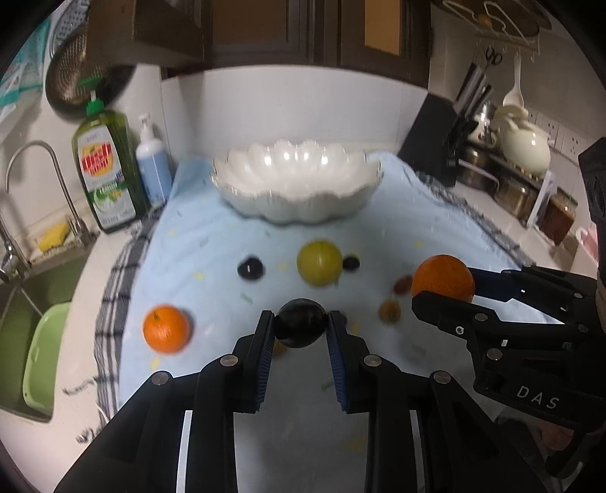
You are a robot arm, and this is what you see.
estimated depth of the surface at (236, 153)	41 centimeters
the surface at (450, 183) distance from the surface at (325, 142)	34 centimeters
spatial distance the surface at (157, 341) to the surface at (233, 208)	26 centimeters
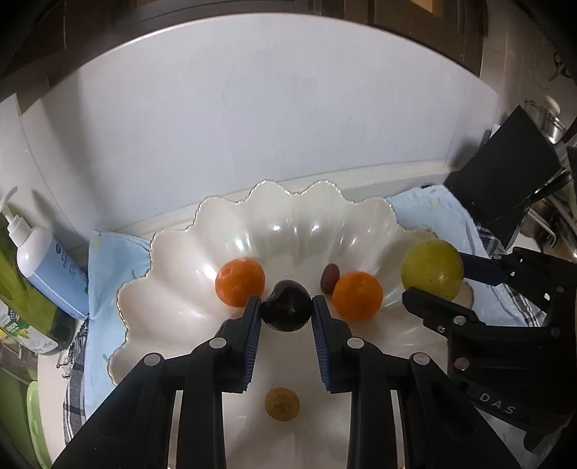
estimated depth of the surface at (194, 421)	4 centimeters
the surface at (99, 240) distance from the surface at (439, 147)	51 centimeters
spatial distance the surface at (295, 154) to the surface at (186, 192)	12 centimeters
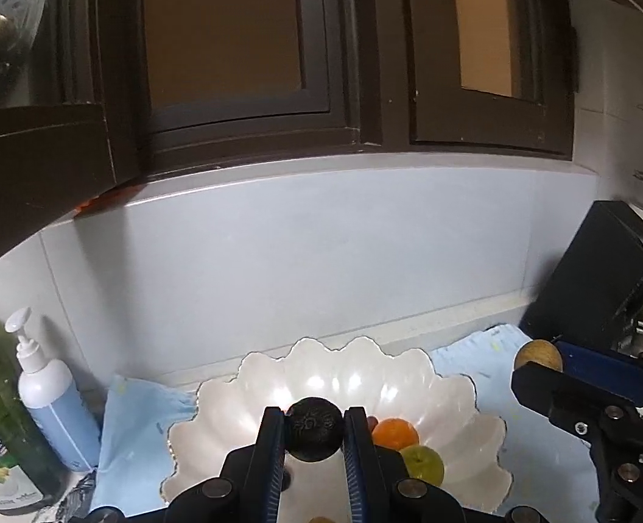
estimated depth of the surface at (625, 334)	35 centimeters
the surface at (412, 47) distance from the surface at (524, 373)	41 centimeters
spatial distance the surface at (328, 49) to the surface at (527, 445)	53 centimeters
